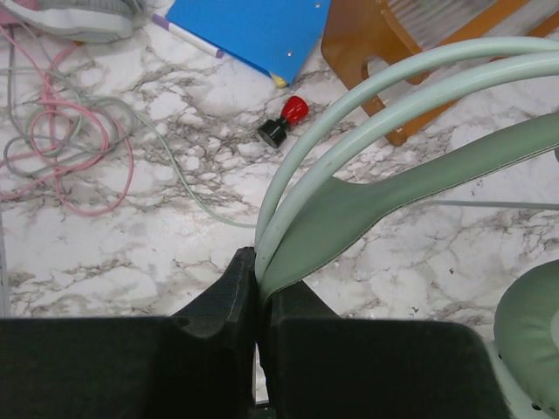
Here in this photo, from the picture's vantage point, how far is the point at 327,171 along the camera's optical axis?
0.310 ft

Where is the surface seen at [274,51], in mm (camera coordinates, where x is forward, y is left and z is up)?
(510, 12, 243)

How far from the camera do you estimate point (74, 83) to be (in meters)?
0.521

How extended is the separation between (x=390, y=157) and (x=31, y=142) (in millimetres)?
545

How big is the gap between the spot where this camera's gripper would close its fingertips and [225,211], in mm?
369

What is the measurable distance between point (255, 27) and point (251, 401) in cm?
54.0

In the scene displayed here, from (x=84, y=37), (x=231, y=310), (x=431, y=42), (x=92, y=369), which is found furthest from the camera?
(x=431, y=42)

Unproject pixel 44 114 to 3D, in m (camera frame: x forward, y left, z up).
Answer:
(0.517, 0.364, 0.151)

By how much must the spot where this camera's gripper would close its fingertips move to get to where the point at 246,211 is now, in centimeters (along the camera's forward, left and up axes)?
(36.0, 4.6, 2.2)

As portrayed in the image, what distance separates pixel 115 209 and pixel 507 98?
0.625 meters

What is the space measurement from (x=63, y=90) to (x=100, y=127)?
8.7cm

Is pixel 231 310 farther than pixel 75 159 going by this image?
No

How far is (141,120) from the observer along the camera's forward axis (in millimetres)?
516

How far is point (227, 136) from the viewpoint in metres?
0.518

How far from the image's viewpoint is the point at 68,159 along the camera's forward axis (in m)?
0.511

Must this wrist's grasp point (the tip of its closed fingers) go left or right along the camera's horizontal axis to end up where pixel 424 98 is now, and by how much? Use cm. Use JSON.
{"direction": "right", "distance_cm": 4.2}

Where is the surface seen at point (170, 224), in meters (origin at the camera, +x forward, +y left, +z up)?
(0.507, 0.166, -0.016)

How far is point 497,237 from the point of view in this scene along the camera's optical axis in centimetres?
51.1

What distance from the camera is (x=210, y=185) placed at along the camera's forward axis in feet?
1.679

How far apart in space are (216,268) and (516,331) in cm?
39.4

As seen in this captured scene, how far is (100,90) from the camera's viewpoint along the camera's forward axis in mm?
521

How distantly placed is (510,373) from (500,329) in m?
0.022

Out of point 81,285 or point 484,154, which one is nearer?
point 484,154

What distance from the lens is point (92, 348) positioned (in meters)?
0.032

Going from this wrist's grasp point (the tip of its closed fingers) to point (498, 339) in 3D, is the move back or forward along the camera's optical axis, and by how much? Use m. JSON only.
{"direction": "forward", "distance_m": 0.034}

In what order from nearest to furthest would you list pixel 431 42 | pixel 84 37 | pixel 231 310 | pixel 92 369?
pixel 92 369
pixel 231 310
pixel 84 37
pixel 431 42
